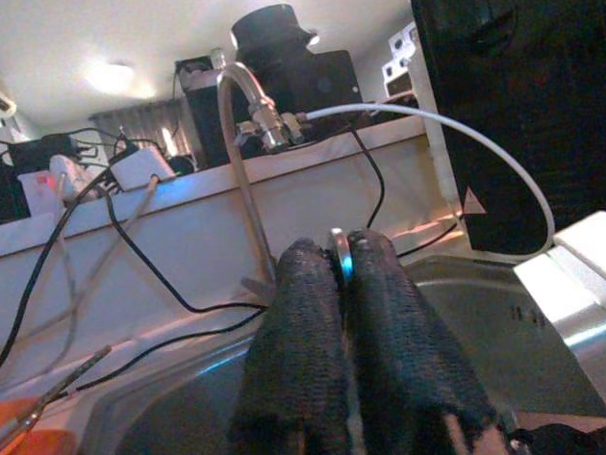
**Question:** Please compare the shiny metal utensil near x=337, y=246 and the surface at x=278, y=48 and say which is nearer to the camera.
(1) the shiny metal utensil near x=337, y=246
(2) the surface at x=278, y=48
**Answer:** (1) the shiny metal utensil near x=337, y=246

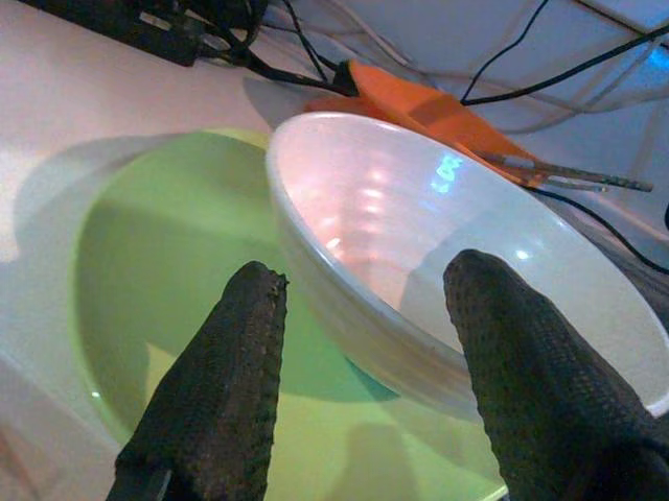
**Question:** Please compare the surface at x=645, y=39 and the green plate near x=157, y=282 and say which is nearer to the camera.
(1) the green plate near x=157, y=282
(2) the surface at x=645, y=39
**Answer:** (1) the green plate near x=157, y=282

